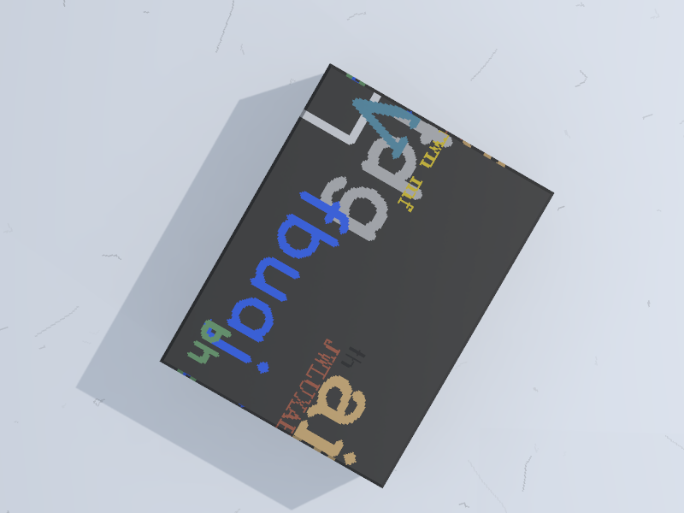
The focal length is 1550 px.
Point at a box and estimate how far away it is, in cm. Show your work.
Position in the image: (356, 276)
Edges: (272, 425), (441, 128)
Apparent size = √((441 - 272)² + (425 - 128)²) = 342 px
True size ≈ 8.2 cm
Depth = focal length × true size / apparent size = 1550 × 8.2 / 342 = 37.2 cm
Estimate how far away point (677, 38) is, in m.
0.40
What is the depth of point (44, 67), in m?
0.40
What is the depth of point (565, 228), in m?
0.40
